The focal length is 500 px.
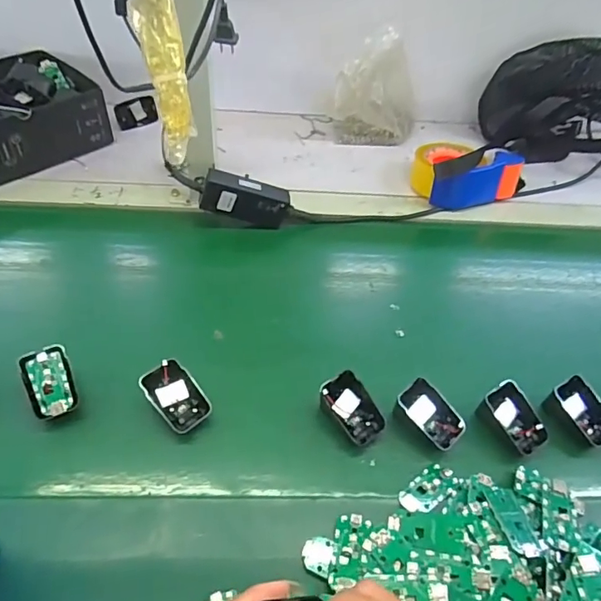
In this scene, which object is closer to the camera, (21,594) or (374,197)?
(21,594)

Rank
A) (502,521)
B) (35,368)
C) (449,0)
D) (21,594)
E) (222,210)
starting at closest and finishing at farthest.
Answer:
1. (21,594)
2. (502,521)
3. (35,368)
4. (222,210)
5. (449,0)

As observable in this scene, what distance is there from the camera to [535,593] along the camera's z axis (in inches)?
15.28

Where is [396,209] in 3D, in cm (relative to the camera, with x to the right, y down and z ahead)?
(14.2, -13.5, 73.4)

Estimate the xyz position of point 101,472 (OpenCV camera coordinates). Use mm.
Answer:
(-186, 162, 464)

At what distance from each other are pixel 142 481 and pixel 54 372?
142 millimetres

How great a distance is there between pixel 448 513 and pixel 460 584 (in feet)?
0.202

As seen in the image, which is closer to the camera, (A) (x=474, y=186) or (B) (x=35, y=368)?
(B) (x=35, y=368)

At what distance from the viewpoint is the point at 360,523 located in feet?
1.416

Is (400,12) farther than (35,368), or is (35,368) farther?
(400,12)

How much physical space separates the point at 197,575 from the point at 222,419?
155mm

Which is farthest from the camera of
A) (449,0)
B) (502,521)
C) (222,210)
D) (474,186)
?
(449,0)

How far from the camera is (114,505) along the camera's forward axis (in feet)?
1.399

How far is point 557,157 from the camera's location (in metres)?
0.882

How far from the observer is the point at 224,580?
0.410m

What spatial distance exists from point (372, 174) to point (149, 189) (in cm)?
35.1

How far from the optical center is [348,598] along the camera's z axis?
266mm

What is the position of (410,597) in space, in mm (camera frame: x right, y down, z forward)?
(84, 228, 380)

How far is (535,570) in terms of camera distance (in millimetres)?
408

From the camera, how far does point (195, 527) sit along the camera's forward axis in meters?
0.430

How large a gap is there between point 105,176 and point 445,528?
708 mm

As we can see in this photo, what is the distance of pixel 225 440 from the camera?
50.5cm
